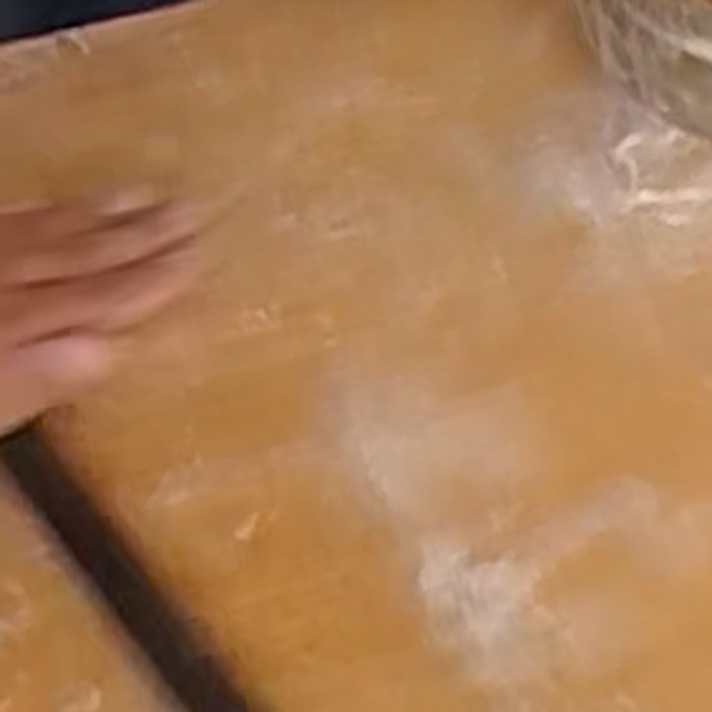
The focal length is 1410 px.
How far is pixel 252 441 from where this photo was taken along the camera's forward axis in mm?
503

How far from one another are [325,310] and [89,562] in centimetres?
12.5

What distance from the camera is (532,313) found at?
525 millimetres

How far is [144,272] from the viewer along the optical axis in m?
0.529

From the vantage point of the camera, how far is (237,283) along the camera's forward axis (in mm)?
536

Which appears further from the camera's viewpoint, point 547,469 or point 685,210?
point 685,210

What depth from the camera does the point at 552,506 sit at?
18.90 inches

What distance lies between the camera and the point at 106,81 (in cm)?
59.8

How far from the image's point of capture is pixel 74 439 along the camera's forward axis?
500 millimetres

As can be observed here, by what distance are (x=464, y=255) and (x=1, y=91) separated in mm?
216

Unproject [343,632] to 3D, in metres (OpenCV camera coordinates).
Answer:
(-0.004, 0.089, 0.460)

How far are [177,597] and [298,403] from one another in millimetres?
82

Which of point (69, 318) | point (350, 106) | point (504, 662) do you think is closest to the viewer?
point (504, 662)

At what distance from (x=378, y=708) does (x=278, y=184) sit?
8.43 inches

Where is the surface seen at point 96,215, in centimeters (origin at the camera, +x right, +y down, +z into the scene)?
(-9.9, -5.4, 54.1)

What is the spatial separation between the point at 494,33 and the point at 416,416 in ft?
0.618

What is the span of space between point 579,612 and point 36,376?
19.7 cm

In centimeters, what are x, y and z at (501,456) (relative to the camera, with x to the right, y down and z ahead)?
(5.1, 3.5, 49.1)

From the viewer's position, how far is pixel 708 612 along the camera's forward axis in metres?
0.458

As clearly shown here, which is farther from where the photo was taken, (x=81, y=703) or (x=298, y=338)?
(x=298, y=338)

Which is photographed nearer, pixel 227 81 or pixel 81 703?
pixel 81 703

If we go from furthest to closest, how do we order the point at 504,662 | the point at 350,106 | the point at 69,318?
1. the point at 350,106
2. the point at 69,318
3. the point at 504,662

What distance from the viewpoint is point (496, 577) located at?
18.43 inches
